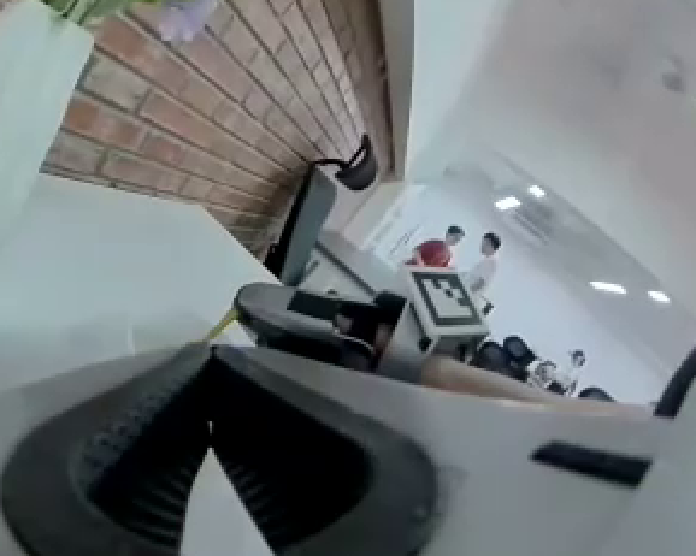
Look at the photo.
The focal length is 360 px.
<question>Let me know whether point (56,210) is farther from the camera than 20 cm.</question>
<answer>yes</answer>
<question>Let me know whether point (463,123) is farther from the camera than 230 cm.</question>
<answer>yes</answer>
<question>Let me know whether point (523,160) is farther from the camera than 460 cm.</question>
<answer>no</answer>
<question>Let me know whether point (172,138) is farther from the camera than 20 cm.</question>
<answer>yes</answer>
